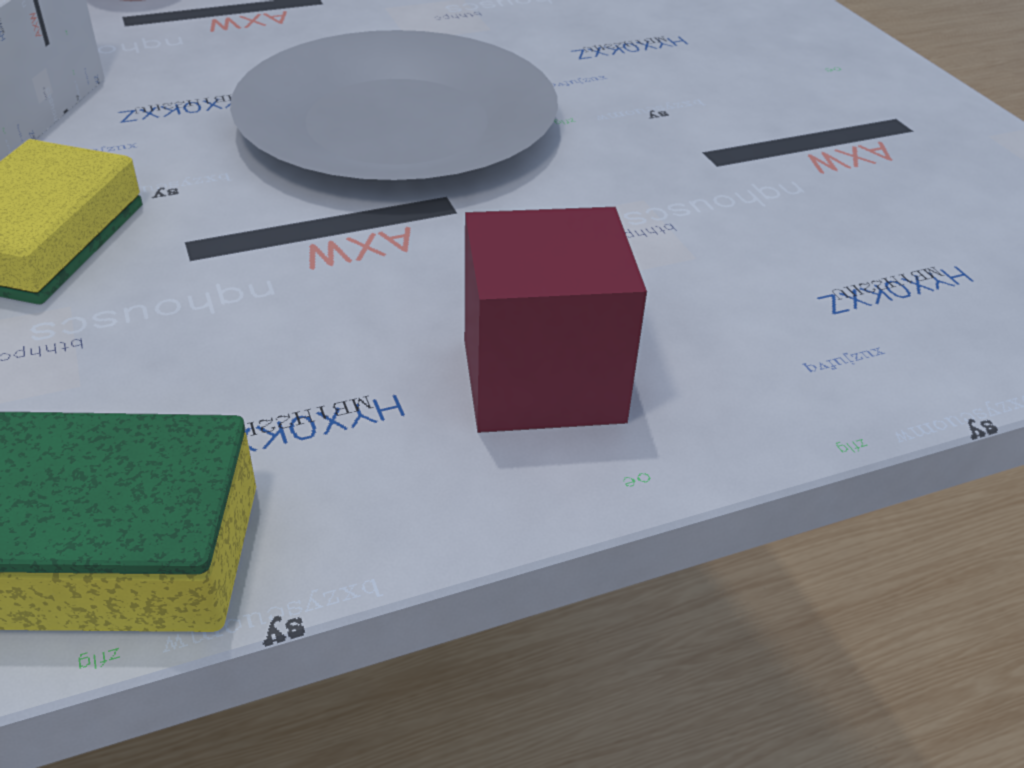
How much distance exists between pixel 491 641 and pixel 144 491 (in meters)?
0.924

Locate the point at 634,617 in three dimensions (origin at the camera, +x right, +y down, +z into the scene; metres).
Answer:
(0.146, 0.278, 1.239)

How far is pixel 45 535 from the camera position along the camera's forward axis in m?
0.312

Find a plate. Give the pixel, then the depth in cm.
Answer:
[394,104], 59.7 cm

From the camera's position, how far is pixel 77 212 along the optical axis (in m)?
0.463

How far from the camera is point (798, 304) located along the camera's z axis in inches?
18.59

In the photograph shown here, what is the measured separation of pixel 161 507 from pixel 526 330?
13.7 centimetres

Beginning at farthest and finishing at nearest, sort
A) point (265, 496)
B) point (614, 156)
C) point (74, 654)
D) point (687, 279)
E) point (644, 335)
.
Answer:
point (614, 156) > point (687, 279) > point (644, 335) > point (265, 496) > point (74, 654)

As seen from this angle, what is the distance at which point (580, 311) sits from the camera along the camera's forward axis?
369 millimetres

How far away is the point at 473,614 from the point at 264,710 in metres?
0.858

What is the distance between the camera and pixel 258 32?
67.4cm

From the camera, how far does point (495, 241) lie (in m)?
0.387

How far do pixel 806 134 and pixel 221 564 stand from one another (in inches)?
16.70

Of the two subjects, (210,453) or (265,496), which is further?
(265,496)

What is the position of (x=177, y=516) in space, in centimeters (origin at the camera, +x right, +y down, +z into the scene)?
(-10.3, 4.1, 31.9)

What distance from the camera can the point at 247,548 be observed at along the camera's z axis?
356mm

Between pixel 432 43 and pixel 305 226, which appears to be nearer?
pixel 305 226

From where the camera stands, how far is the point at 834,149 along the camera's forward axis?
1.912 feet
